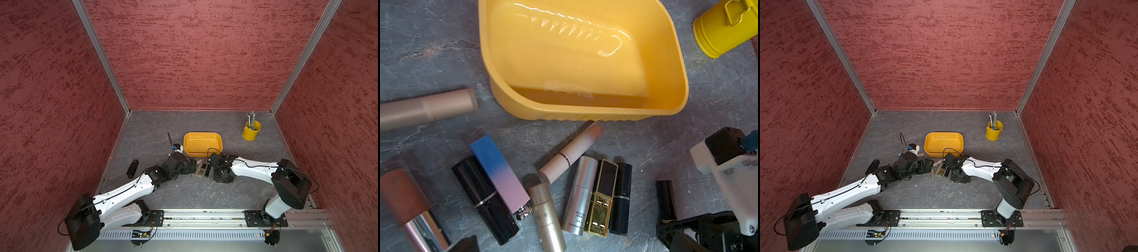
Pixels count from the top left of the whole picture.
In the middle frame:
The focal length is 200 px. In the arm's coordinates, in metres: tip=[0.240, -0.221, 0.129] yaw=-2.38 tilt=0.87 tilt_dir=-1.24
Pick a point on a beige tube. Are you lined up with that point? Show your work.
Beige tube: pixel (414, 110)
Spot straight below the gripper: (521, 222)
Offset right in the image ≈ -0.096 m
Offset up in the image ≈ 0.086 m
Image right, in the arm's axes = (cos(yaw), sin(yaw)) = (cos(-2.38), sin(-2.38)) = (-0.724, -0.690)
Image up, in the arm's axes = (-sin(yaw), cos(yaw)) = (0.690, -0.724)
Move = offset right × image right + offset up × image up = -0.096 × (-0.724, -0.690) + 0.086 × (0.690, -0.724) = (0.129, 0.004) m
Goal = tip + move = (0.240, -0.221) + (0.129, 0.004) = (0.369, -0.217) m
Length of the move = √(0.129² + 0.004²) = 0.129 m
Lined up (within 0.02 m)? 0.129 ≥ 0.02, so no
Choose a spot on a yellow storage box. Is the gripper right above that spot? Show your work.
Yellow storage box: pixel (569, 54)
Spot straight below the gripper: (521, 222)
Offset right in the image ≈ 0.049 m
Offset up in the image ≈ 0.189 m
Image right, in the arm's axes = (cos(yaw), sin(yaw)) = (cos(-2.38), sin(-2.38)) = (-0.724, -0.690)
Image up, in the arm's axes = (-sin(yaw), cos(yaw)) = (0.690, -0.724)
Move = offset right × image right + offset up × image up = 0.049 × (-0.724, -0.690) + 0.189 × (0.690, -0.724) = (0.095, -0.171) m
Goal = tip + move = (0.240, -0.221) + (0.095, -0.171) = (0.335, -0.392) m
Length of the move = √(0.095² + (-0.171)²) = 0.196 m
Lined up (within 0.02 m)? 0.196 ≥ 0.02, so no
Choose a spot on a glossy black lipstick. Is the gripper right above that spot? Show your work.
Glossy black lipstick: pixel (666, 198)
Spot straight below the gripper: (521, 222)
Offset right in the image ≈ 0.192 m
Offset up in the image ≈ 0.019 m
Image right, in the arm's axes = (cos(yaw), sin(yaw)) = (cos(-2.38), sin(-2.38)) = (-0.724, -0.690)
Image up, in the arm's axes = (-sin(yaw), cos(yaw)) = (0.690, -0.724)
Move = offset right × image right + offset up × image up = 0.192 × (-0.724, -0.690) + 0.019 × (0.690, -0.724) = (-0.126, -0.146) m
Goal = tip + move = (0.240, -0.221) + (-0.126, -0.146) = (0.114, -0.367) m
Length of the move = √((-0.126)² + (-0.146)²) = 0.193 m
Lined up (within 0.02 m)? 0.193 ≥ 0.02, so no
